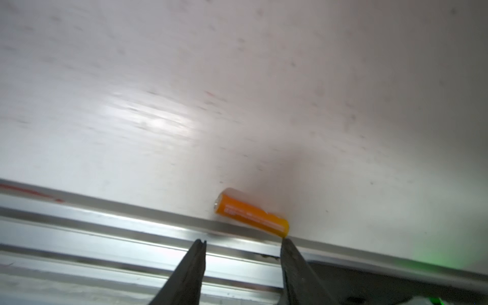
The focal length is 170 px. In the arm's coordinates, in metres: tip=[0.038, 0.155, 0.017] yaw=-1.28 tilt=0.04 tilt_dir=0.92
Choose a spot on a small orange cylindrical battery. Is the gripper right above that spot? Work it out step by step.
Small orange cylindrical battery: pixel (231, 208)
Spot straight below the gripper: (241, 228)
Gap right in the picture ≈ -0.006 m
Gap up in the picture ≈ 0.019 m
Picture right, in the arm's axes = (cos(yaw), sin(yaw)) = (cos(-1.28), sin(-1.28)) = (0.287, -0.958)
Picture up, in the arm's axes = (-sin(yaw), cos(yaw)) = (0.958, 0.287)
Move = gap right · picture right + gap up · picture up = -0.006 · (0.287, -0.958) + 0.019 · (0.958, 0.287) = (0.016, 0.011) m
Target = tip + move = (0.038, 0.155) + (0.016, 0.011) = (0.054, 0.166) m
Length of the move = √(0.016² + 0.011²) = 0.019 m
Lined up (within 0.02 m)? 0.019 < 0.02, so yes
